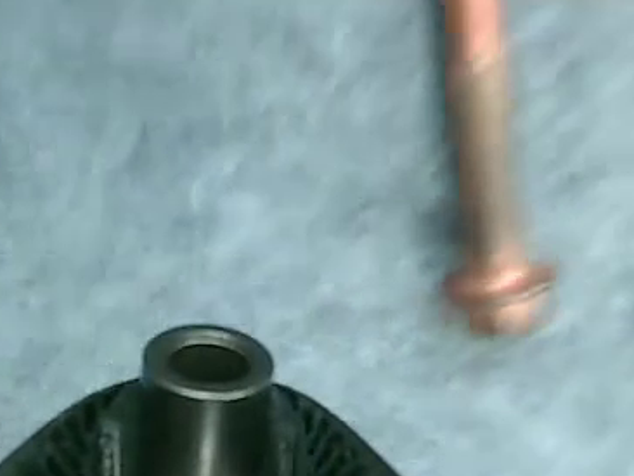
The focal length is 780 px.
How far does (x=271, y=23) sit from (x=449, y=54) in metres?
0.030

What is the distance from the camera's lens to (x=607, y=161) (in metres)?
0.144

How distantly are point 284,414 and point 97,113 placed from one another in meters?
0.065

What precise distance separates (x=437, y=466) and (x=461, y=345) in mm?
28

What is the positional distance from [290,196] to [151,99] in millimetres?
31

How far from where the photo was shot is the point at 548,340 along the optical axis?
0.155 metres

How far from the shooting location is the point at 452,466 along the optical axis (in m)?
0.164

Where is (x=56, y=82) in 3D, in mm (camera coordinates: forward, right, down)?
(136, -46, -28)

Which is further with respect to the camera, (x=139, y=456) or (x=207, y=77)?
(x=207, y=77)

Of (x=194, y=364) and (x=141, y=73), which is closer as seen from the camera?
(x=194, y=364)

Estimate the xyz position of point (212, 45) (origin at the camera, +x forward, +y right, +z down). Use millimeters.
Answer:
(135, -18, -33)

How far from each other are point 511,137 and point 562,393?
2.15 inches

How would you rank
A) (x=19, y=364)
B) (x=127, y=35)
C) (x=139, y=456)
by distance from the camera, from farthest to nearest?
(x=19, y=364) → (x=127, y=35) → (x=139, y=456)

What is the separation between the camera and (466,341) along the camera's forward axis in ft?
0.508

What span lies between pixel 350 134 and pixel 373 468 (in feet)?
0.204

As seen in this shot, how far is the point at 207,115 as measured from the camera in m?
0.139

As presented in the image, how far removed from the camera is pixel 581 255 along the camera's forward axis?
5.89 inches

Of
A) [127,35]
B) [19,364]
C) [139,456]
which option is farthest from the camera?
[19,364]

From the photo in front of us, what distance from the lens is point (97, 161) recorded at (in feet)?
0.464

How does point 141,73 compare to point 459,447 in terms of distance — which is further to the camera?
point 459,447

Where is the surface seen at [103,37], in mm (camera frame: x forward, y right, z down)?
(134, -37, -35)

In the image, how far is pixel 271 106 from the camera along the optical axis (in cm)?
13.9

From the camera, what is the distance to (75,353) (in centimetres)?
15.4
